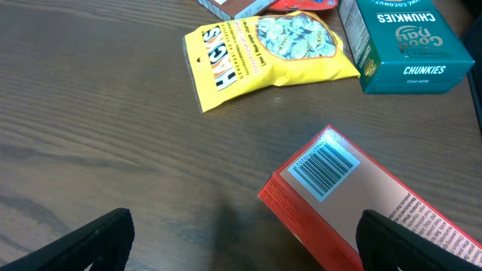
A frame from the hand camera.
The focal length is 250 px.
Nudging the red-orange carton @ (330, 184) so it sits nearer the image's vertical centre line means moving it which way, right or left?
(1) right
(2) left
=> (2)
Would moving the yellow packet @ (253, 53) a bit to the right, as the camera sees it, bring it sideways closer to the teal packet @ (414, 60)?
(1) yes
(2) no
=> (1)
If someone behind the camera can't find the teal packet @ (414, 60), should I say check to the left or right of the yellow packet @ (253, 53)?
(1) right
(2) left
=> (1)
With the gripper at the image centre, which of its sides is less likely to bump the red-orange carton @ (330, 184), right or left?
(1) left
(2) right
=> (1)
